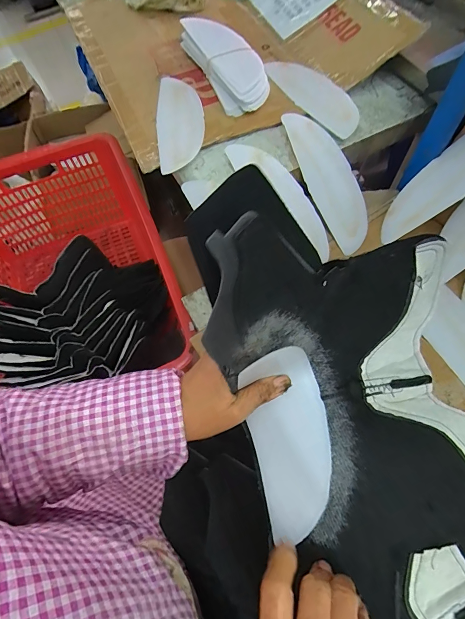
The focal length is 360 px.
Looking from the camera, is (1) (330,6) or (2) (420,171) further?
(1) (330,6)

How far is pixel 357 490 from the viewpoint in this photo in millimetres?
294

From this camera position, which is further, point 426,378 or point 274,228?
point 426,378

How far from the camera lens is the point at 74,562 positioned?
0.216m

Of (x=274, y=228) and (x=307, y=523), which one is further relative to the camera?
(x=307, y=523)

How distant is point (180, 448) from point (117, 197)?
0.771 meters

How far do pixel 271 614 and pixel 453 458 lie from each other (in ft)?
0.583

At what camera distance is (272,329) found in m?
0.271

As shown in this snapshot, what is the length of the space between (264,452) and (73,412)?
16.8 cm

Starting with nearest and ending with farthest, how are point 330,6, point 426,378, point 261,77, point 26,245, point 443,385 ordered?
point 426,378 < point 443,385 < point 261,77 < point 330,6 < point 26,245

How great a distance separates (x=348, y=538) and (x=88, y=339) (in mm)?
506

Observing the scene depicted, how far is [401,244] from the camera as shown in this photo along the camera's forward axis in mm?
273

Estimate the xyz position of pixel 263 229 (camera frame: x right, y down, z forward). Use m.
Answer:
(0.019, -0.048, 0.213)

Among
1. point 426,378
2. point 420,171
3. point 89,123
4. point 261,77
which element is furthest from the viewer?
point 89,123

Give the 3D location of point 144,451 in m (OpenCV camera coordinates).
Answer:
(-0.073, 0.117, 0.294)

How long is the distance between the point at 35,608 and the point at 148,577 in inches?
3.69

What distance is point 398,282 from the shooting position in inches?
11.39

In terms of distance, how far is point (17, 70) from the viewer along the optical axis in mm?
1372

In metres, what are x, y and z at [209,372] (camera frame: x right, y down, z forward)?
(-0.019, 0.053, 0.300)

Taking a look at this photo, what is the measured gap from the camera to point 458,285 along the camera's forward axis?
1.507ft

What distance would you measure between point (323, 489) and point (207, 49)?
64.3cm

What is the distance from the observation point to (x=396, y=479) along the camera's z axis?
0.948 feet

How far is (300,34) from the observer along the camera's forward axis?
24.65 inches
